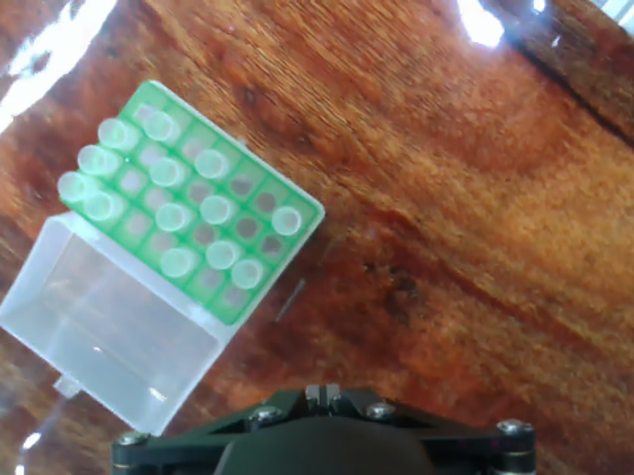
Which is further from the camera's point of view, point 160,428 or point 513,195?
point 513,195

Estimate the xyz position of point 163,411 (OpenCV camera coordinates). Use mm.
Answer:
(-96, 108, 378)

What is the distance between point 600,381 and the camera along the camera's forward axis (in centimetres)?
44.2

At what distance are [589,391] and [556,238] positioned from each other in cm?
11.7

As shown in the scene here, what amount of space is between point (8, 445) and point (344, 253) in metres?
0.298

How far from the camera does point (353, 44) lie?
1.451 ft

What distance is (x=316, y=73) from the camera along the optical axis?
0.445 metres

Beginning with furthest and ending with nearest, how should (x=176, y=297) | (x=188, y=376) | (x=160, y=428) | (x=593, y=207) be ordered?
1. (x=593, y=207)
2. (x=188, y=376)
3. (x=160, y=428)
4. (x=176, y=297)

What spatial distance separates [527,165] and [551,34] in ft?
0.317

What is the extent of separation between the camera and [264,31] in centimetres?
44.6

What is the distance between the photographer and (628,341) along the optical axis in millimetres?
439

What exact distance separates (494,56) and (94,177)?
29.3 centimetres

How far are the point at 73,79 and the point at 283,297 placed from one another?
22.8 cm

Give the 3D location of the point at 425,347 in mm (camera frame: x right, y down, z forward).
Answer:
(82, 83, 449)

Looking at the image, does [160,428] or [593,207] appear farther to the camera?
[593,207]

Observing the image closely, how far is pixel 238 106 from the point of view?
450 mm

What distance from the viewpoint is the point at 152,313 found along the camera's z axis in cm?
39.9

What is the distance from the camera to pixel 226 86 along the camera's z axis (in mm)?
450

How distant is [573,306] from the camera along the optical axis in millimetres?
440

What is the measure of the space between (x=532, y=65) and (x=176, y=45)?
0.870 ft

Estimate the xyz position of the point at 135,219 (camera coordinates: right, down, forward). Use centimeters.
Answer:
(-9.6, -0.9, 32.0)

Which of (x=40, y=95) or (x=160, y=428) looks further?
(x=40, y=95)

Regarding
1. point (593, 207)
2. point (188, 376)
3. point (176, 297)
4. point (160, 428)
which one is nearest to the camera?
point (176, 297)
